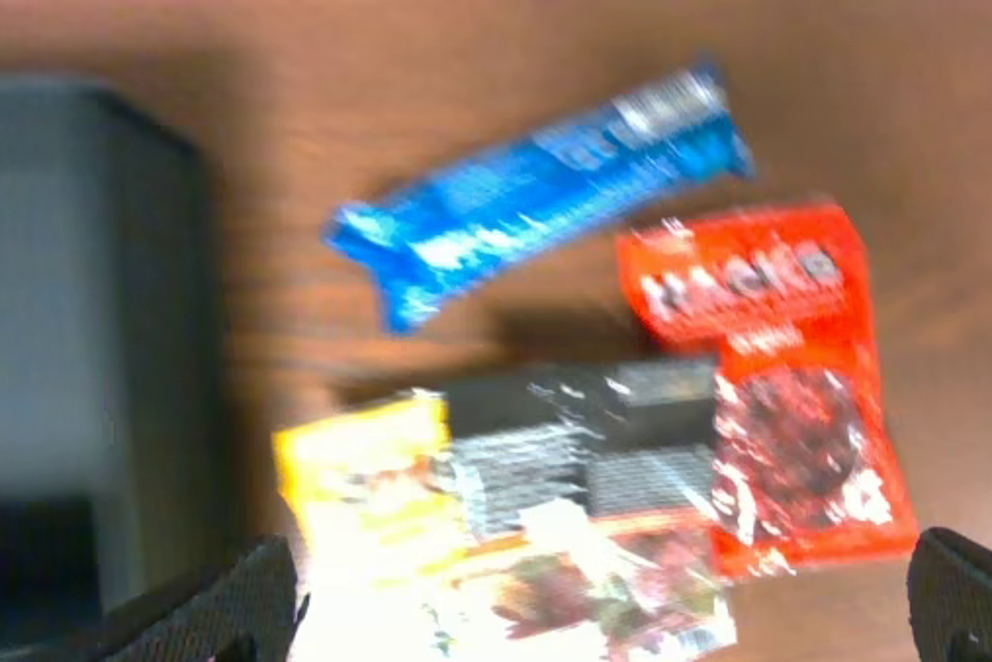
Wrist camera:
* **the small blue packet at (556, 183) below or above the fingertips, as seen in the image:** above
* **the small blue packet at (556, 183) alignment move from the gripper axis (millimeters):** 16 left, 25 up
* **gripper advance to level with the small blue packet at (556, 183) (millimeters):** 192
